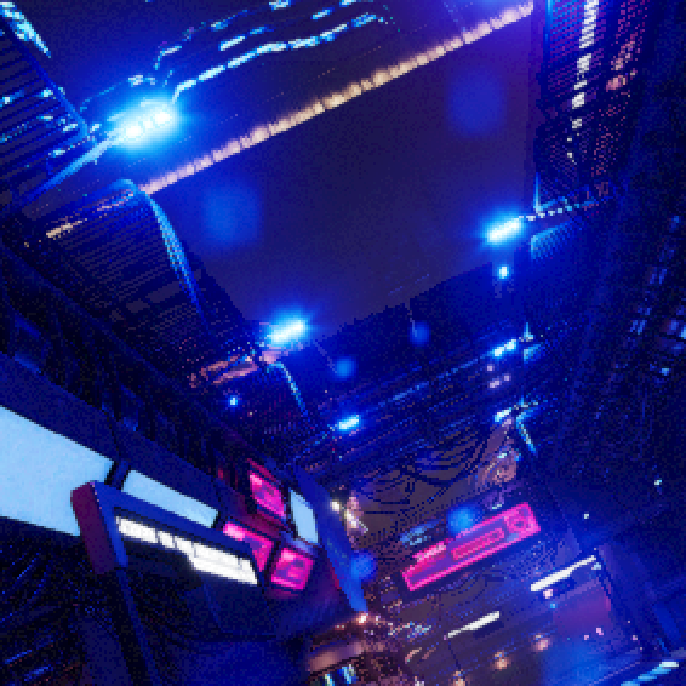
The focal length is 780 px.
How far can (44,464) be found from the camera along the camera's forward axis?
1161 cm

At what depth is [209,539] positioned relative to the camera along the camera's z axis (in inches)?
432

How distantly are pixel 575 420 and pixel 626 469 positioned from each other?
11.1 metres

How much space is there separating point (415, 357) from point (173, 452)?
23.0 meters

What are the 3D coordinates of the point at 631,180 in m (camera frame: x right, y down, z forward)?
(6.64, -3.60, 17.86)

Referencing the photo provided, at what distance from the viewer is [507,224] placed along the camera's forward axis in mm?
18612

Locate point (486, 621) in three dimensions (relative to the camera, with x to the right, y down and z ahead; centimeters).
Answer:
(1200, 2338, 6148)

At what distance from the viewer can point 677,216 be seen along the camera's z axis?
18867mm

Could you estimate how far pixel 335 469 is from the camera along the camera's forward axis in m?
37.1

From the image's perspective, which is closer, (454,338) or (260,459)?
(260,459)

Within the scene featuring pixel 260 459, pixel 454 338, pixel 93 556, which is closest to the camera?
pixel 93 556

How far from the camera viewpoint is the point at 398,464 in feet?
124

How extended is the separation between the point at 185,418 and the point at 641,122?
12642 millimetres

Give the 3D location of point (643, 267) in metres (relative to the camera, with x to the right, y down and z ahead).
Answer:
(8.16, -1.91, 20.76)

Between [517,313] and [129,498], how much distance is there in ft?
105

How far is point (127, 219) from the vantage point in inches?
530

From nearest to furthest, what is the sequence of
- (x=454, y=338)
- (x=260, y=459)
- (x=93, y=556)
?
(x=93, y=556) < (x=260, y=459) < (x=454, y=338)

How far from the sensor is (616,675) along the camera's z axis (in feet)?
146

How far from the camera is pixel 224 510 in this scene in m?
17.9

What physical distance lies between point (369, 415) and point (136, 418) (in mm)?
22512

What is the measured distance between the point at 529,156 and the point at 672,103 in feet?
223
